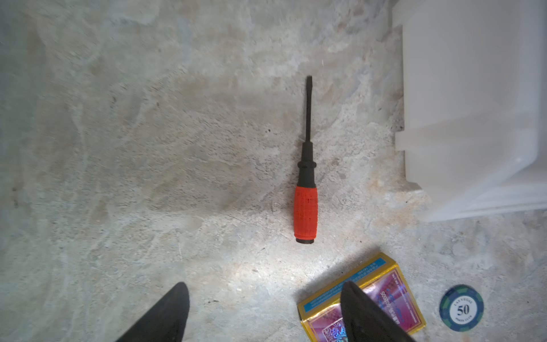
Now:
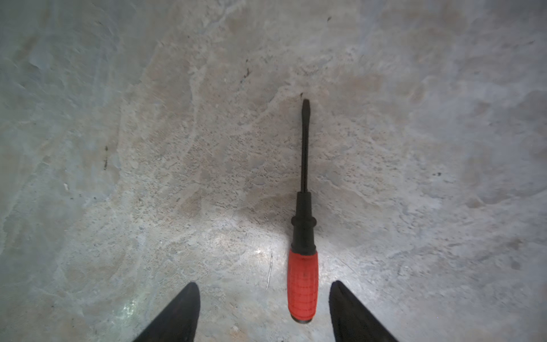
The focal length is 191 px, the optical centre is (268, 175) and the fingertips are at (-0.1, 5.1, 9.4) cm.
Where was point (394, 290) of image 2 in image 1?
[274, 224]
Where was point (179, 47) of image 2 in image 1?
[56, 95]
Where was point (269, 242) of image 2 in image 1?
[170, 221]
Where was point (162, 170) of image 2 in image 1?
[67, 191]
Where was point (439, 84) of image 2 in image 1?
[244, 73]
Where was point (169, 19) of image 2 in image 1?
[44, 77]
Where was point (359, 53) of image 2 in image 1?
[187, 67]
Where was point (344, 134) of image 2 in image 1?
[196, 122]
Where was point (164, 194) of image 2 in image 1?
[74, 211]
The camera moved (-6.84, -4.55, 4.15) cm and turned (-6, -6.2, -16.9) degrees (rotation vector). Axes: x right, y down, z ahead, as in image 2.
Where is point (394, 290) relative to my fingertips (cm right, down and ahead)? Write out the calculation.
In image 1: (274, 224)
Lens distortion: small
Without the rotation = (274, 224) rotated by (6, 6.2, 16.9) degrees = (283, 206)
Shift in x = 283 - 394 = -111 px
Pixels from centre = 283 - 268 = 15 px
Depth = (focal length · move right - pixels from centre · move ahead) / shift = (191 · (-6.84) - 15 · 4.15) / (-111) = (-1306.44 - 62.25) / (-111) = -1368.69 / (-111) = 12.3 cm
Right of the camera ≈ 8.2 cm
Down from the camera ≈ 6.9 cm
Offset = (right, down, depth) - fingertips = (8.2, 6.9, 12.3) - (-0.1, 5.1, 9.4) = (8.3, 1.8, 2.9) cm
Would closing now pinch that exact spot? no
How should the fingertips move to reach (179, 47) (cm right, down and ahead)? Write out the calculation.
In image 1: (56, 95)
Lens distortion: small
Without the rotation = (56, 95) rotated by (6, 6.2, 16.9) degrees = (118, 26)
Shift in x = 118 - 179 = -61 px
Pixels from centre = 118 - 268 = -150 px
Depth = (focal length · move right - pixels from centre · move ahead) / shift = (191 · (-6.84) - (-150) · 4.15) / (-61) = (-1306.44 - (-622.5)) / (-61) = -683.94 / (-61) = 11.2 cm
Right of the camera ≈ -5.2 cm
Down from the camera ≈ -7.0 cm
Offset = (right, down, depth) - fingertips = (-5.2, -7.0, 11.2) - (-0.1, 5.1, 9.4) = (-5.1, -12.1, 1.8) cm
Would closing now pinch that exact spot? no
